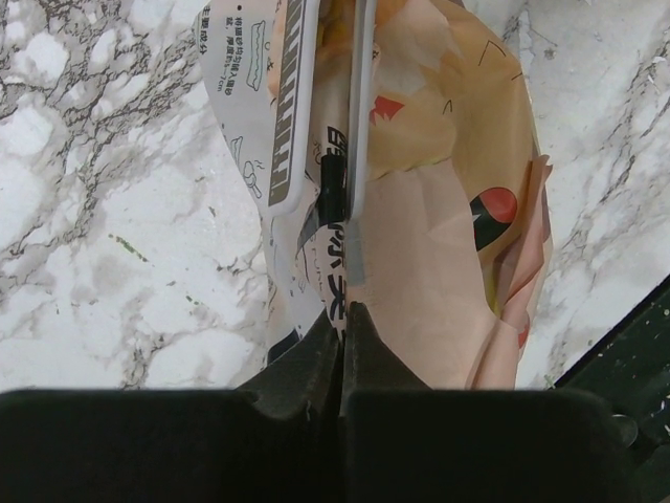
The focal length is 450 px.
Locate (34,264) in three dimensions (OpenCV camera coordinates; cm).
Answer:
(-18.7, 0.8, 29.4)

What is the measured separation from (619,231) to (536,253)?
0.435 feet

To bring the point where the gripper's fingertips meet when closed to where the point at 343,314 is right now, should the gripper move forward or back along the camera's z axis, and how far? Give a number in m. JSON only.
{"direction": "back", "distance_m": 0.023}

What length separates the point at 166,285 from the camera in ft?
0.95

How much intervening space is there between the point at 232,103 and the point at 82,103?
0.470 ft

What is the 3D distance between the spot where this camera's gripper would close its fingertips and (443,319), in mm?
36

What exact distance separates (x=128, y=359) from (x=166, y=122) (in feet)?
0.52

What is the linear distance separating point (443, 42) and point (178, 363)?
0.842ft

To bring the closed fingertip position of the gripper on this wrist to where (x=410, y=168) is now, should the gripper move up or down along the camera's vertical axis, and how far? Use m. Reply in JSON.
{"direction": "up", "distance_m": 0.050}

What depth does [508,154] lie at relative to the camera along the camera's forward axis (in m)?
0.16

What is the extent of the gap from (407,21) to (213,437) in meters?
0.15

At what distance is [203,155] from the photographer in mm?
264

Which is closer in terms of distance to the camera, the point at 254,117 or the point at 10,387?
the point at 254,117

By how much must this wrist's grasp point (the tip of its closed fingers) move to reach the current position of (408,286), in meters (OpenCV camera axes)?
(0.022, -0.008, 0.007)

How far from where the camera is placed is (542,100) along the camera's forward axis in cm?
23.8

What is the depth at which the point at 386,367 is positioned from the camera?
91 mm

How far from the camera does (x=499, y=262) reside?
0.541ft

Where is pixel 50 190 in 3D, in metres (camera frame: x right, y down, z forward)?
(-0.167, -0.036, 0.278)

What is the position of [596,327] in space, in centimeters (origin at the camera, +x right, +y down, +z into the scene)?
(16.6, 4.8, 27.5)

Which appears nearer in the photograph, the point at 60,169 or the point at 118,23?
the point at 118,23

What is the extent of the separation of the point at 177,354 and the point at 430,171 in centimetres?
22.2

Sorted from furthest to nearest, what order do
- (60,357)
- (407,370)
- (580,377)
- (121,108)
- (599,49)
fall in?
(60,357)
(580,377)
(121,108)
(599,49)
(407,370)

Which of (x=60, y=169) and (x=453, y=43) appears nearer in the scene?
(x=453, y=43)

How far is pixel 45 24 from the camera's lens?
0.818ft

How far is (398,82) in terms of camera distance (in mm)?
158

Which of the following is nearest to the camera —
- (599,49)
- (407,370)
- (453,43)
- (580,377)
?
(407,370)

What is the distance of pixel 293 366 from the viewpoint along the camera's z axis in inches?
3.65
